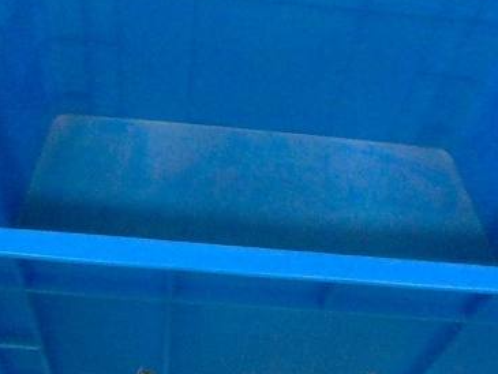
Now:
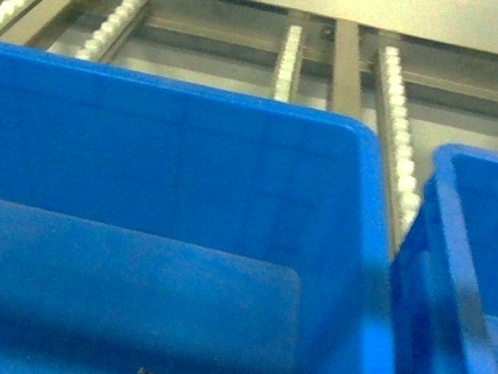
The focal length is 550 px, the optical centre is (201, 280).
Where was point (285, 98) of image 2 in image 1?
hidden
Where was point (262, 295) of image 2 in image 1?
[425, 174]
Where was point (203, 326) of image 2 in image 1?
[389, 207]
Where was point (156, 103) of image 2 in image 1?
out of view
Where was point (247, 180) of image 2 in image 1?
[416, 62]
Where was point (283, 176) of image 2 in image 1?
[451, 53]
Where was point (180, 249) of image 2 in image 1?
[337, 145]
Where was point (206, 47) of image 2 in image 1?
out of view
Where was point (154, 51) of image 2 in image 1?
out of view
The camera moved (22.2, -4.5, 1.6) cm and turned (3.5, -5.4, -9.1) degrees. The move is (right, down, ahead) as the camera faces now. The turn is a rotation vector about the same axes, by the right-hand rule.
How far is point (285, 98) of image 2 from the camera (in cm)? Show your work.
In image 1: hidden, so can't triangulate
Depth by eye ≈ 79.4 cm
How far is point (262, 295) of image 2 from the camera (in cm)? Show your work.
In image 1: (425, 174)
Lens distortion: small
Corrected for the turn = (425, 174) rotated by (-3.5, 5.4, 9.1) degrees = (498, 247)
Shift in x = 498 - 262 = 236 px
Pixels from centre = 498 - 201 = 297 px
Depth = (focal length · move right - pixels from centre · move ahead) / shift = (550 · 22.2 - 297 · 1.6) / 236 = (12210 - 475.2) / 236 = 11734.8 / 236 = 49.7 cm
